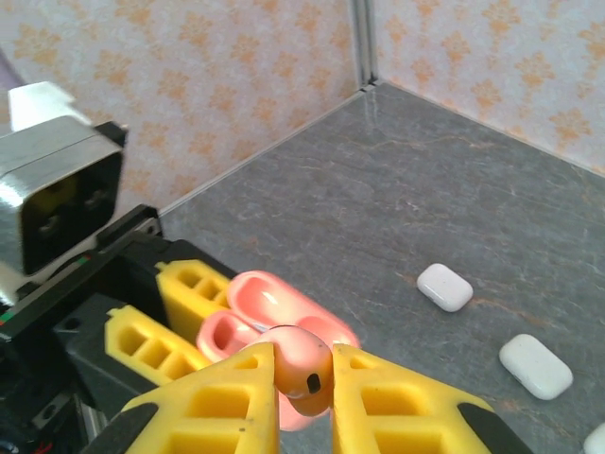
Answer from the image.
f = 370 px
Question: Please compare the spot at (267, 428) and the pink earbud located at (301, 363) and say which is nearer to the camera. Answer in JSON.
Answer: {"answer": "spot at (267, 428)"}

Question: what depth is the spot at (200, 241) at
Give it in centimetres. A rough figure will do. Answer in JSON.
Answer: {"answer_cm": 59}

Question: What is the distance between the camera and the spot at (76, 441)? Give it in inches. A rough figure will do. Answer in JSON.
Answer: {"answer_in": 16}

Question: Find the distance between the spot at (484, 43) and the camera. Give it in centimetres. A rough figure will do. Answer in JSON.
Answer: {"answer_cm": 58}

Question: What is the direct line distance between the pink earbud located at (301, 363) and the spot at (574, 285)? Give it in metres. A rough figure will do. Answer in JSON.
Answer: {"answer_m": 0.46}

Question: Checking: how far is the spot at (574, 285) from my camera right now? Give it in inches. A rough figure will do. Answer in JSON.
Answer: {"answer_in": 17}

